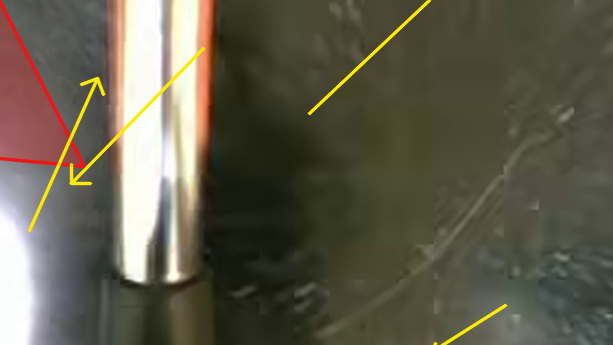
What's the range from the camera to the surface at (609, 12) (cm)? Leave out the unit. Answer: 11.5
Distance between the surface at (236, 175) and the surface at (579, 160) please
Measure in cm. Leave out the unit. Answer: 5.1
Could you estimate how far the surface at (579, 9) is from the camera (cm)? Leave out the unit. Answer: 11.4
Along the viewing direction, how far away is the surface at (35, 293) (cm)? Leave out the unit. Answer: 10.4
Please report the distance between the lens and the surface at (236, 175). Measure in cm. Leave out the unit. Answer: 10.8
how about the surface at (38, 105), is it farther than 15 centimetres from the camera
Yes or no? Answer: no
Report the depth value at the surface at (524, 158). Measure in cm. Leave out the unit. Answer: 11.5
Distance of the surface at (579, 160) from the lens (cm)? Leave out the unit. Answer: 11.7
